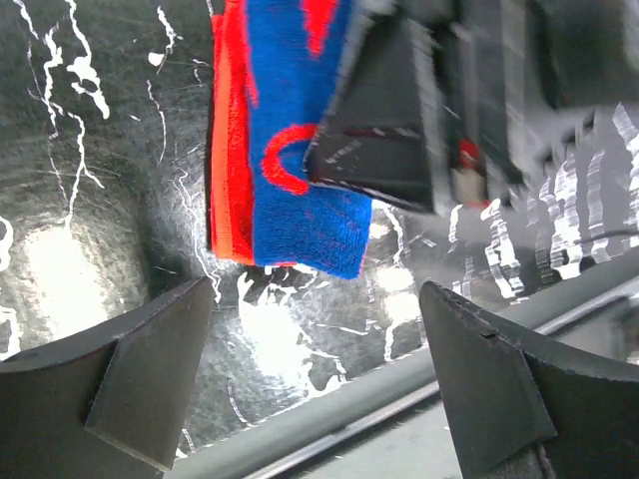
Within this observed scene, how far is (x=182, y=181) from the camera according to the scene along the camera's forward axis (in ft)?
0.62

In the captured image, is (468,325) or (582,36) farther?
(468,325)

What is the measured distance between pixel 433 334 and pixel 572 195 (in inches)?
8.91

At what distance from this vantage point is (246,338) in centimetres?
21.0

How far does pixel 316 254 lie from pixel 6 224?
5.33 inches

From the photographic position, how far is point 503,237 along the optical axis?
270mm

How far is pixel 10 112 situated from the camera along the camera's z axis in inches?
6.42

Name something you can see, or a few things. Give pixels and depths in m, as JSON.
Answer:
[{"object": "glossy tabletop", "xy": [61, 259], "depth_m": 0.175}]

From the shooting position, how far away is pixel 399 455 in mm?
253

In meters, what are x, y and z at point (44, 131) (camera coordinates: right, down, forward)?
(-0.121, -0.049, 0.168)

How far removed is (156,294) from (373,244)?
12.3 cm

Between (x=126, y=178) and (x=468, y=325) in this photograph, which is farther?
(x=126, y=178)

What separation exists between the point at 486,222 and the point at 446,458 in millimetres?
165

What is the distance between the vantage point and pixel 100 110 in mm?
175

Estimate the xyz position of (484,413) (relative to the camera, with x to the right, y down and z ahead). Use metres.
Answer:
(0.040, 0.042, 0.095)

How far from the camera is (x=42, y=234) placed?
0.562 ft

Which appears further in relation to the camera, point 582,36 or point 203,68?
point 203,68

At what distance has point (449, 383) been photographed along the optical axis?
0.394ft
